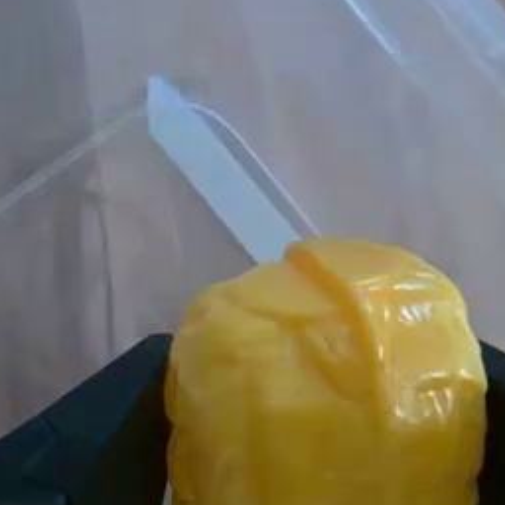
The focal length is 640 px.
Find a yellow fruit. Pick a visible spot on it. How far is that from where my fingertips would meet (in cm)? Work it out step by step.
Where the fingertips would meet: at (315, 363), depth ≈ 10.9 cm
Yellow fruit: at (328, 385), depth ≈ 7.9 cm
Forward = object depth − fingertip depth = 7.9 − 10.9 = -3.0 cm
Right of the fingertips ≈ -0.1 cm
Down from the fingertips ≈ -0.2 cm
Straight-line distance = √(forward² + right² + down²) = √((-3.0)² + (-0.1)² + (-0.2)²) = 3.0 cm
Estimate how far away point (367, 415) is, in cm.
7.7
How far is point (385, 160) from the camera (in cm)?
16.0
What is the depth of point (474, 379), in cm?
8.4
